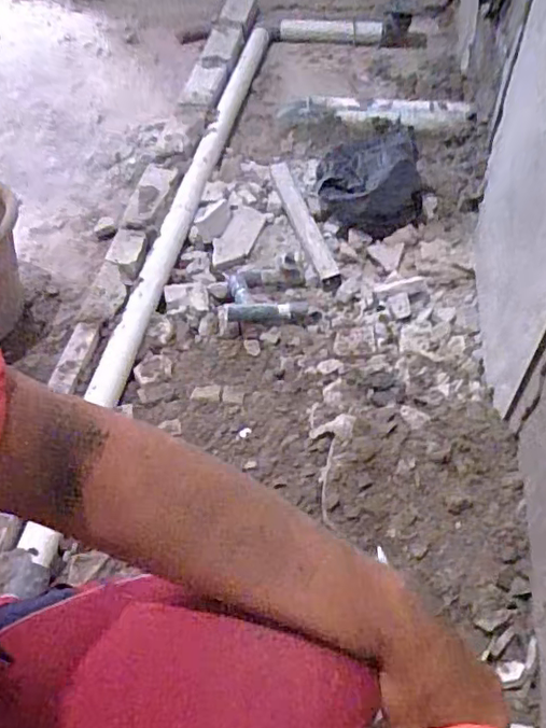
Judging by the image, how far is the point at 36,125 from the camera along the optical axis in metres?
1.714

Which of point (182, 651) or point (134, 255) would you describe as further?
point (134, 255)

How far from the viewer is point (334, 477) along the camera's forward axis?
80.0cm

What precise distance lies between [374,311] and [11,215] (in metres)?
0.651

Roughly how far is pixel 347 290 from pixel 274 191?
13.13 inches

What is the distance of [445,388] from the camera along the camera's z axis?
92.8 centimetres

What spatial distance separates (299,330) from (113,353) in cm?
31.4

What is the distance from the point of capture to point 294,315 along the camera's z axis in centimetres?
109.3

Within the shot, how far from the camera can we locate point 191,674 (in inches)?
15.81

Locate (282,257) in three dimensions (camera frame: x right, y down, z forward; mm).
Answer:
(19, -201, 1186)

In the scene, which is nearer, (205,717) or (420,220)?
(205,717)

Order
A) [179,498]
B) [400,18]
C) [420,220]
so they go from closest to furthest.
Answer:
[179,498] → [420,220] → [400,18]

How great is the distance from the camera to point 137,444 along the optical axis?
0.380 metres

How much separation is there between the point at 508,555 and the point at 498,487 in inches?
3.29

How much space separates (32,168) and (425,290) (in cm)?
106.5

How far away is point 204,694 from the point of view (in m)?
0.398

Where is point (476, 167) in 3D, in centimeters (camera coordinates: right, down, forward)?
(44.3, -42.7, 135.2)

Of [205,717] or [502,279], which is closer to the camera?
[205,717]

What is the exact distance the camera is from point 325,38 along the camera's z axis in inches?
77.86

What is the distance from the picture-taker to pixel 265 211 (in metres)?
1.307

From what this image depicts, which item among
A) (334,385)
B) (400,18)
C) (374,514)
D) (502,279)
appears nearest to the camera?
(374,514)

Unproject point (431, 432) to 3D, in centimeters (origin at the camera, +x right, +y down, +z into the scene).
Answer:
(20.9, 9.0, 81.2)

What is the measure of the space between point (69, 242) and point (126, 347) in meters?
0.382
